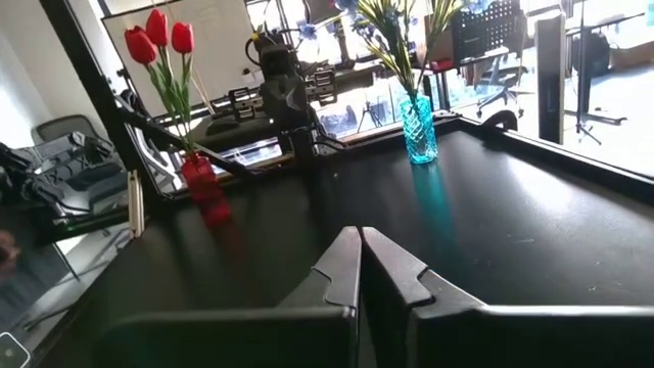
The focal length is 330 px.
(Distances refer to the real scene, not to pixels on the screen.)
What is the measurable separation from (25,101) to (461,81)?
4186 mm

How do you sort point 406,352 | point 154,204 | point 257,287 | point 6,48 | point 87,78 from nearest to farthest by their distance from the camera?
point 406,352 < point 257,287 < point 87,78 < point 154,204 < point 6,48

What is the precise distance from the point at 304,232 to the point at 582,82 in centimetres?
330.6

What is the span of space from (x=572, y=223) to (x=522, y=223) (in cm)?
4.9

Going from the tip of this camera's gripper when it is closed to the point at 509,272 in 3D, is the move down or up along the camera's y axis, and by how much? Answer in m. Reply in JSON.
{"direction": "down", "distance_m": 0.067}

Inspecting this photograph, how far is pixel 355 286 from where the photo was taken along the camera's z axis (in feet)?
0.22

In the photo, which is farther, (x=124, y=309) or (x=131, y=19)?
(x=131, y=19)

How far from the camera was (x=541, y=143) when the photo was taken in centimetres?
53.6

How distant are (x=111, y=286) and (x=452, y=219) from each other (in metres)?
0.50

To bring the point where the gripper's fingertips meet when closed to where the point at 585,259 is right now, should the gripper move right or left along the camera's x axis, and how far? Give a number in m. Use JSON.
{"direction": "right", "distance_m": 0.229}

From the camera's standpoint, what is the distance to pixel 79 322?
1.395 ft

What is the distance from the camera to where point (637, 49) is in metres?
3.51

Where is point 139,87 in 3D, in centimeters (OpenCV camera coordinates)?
(-173.7, -87.1, 295.8)

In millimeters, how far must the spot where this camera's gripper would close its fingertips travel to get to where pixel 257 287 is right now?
326

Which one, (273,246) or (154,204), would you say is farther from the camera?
(154,204)

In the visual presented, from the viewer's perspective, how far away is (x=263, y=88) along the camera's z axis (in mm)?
544

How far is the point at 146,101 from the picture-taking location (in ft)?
9.83

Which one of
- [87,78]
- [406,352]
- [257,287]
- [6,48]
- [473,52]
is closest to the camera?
[406,352]

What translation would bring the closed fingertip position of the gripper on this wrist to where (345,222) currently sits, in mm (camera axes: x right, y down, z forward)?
(9, 38, 386)

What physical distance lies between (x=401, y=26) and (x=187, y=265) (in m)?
0.49

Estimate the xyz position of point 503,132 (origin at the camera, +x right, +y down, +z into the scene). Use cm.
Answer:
(32.2, -9.8, 62.6)

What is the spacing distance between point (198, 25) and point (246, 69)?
541 mm

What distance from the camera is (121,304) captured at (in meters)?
0.44

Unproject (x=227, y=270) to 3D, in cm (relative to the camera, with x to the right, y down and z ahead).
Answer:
(-14.5, 11.8, 45.4)

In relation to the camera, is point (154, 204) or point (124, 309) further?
point (154, 204)

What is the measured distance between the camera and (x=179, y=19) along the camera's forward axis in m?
2.89

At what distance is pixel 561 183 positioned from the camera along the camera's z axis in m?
0.44
